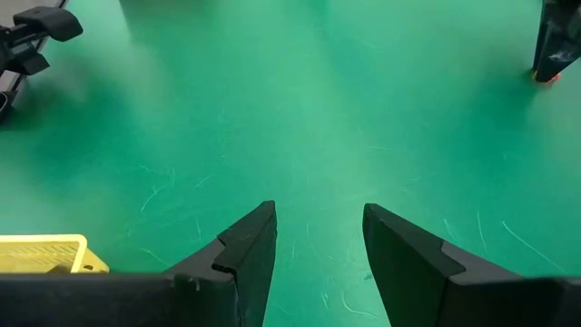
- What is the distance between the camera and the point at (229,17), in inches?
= 17
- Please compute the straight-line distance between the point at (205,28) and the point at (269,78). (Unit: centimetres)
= 14
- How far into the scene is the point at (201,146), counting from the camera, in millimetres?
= 320
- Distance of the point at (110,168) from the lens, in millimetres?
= 310
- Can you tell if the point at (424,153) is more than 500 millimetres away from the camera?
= nope
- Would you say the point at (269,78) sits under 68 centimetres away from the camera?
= yep
